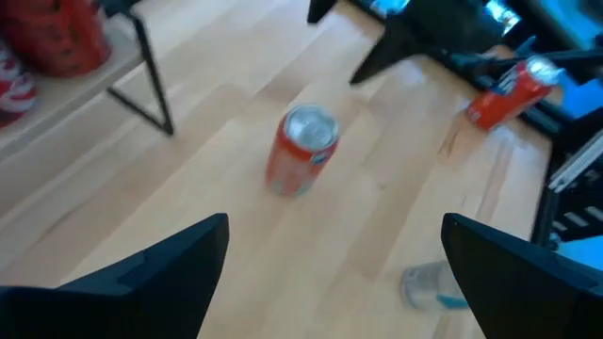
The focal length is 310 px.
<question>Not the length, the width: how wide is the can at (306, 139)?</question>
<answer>6.0 cm</answer>
